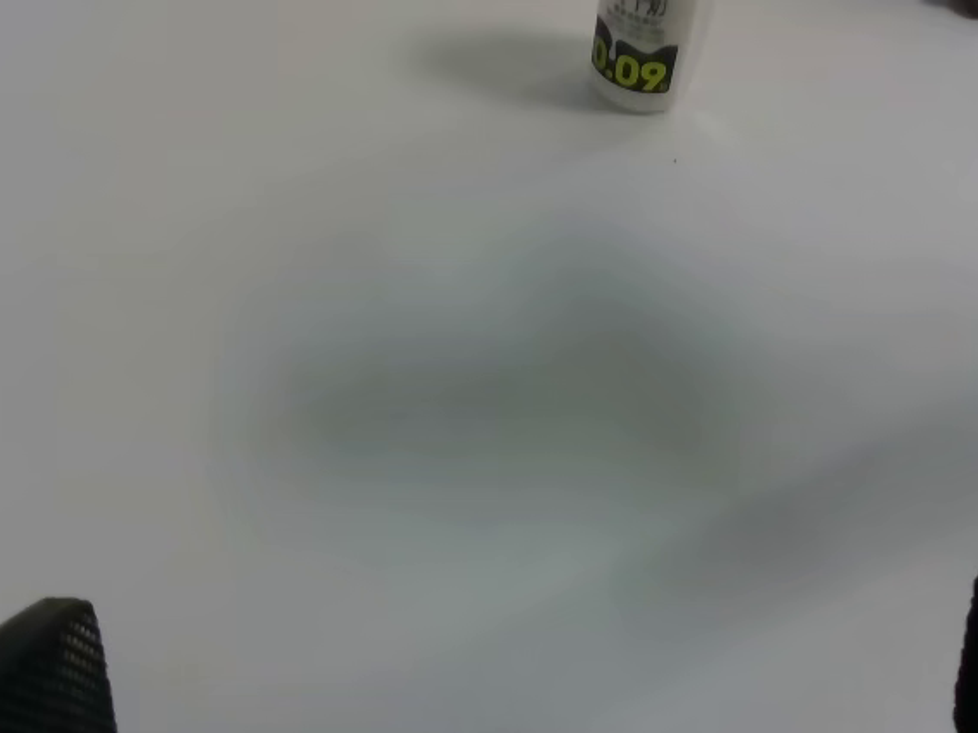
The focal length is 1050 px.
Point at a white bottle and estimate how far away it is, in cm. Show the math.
Location: (645, 38)
Endpoints: (592, 56), (697, 56)
Span in the image = 697 - 592 = 105 px
Physical span ~ 5.2 cm
Depth = focal length * physical span / span in the image = 1050 * 5.2 / 105 = 52.0 cm
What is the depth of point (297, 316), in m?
0.452
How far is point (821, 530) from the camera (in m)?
0.410
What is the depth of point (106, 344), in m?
0.436
